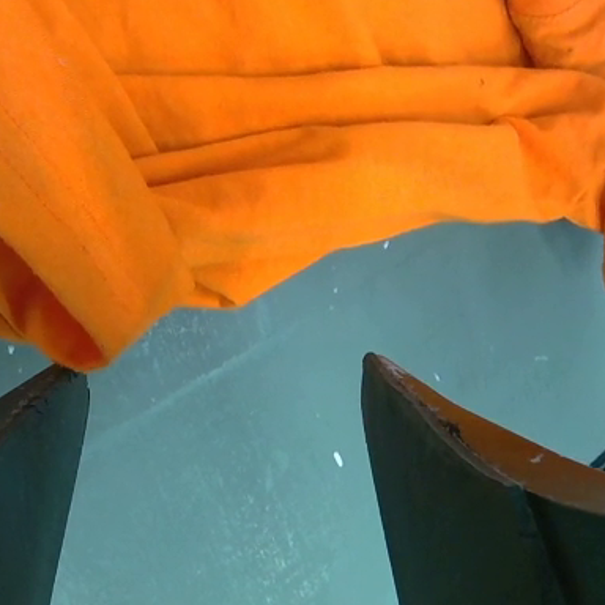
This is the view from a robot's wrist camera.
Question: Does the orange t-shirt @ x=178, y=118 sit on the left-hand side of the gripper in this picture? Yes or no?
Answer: yes

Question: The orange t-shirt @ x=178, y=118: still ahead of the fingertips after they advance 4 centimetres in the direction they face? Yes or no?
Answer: yes

